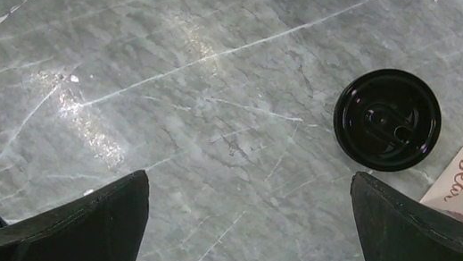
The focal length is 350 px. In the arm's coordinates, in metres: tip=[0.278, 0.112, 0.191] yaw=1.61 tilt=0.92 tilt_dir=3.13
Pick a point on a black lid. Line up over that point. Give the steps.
Black lid: at (387, 112)
Where the gripper would land: (246, 164)
Offset right in the image ≈ 0.129 m
Offset up in the image ≈ 0.049 m
Image right, in the arm's axes = (cos(yaw), sin(yaw)) = (cos(1.61), sin(1.61)) = (-0.039, 0.999)
Image up, in the arm's axes = (-sin(yaw), cos(yaw)) = (-0.999, -0.039)
Move = offset right * image right + offset up * image up = 0.129 * (-0.039, 0.999) + 0.049 * (-0.999, -0.039) = (-0.054, 0.127) m
Goal = tip + move = (0.278, 0.112) + (-0.054, 0.127) = (0.224, 0.239) m
Length of the move = sqrt((-0.054)^2 + 0.127^2) = 0.138 m
Lined up before the move (within 0.02 m)? 0.138 >= 0.02, so no
